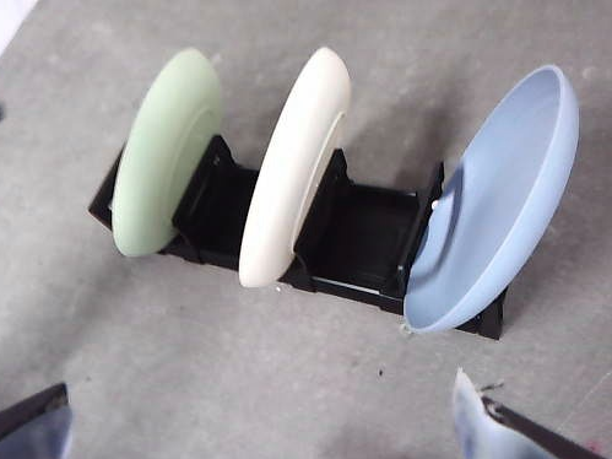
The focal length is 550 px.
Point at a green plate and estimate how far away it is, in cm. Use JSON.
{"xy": [178, 119], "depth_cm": 45.9}
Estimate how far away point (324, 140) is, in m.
0.388
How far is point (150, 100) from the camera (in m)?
0.436
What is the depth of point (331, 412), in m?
0.466
